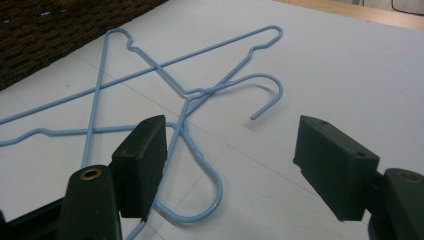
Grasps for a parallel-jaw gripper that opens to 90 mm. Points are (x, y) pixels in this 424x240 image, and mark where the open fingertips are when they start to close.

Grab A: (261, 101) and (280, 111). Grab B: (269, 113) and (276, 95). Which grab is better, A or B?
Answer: A

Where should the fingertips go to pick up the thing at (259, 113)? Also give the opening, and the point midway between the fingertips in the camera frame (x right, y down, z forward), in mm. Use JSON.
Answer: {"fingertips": [[260, 98], [285, 110]], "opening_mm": 29, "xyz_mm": [64, -16, 226]}

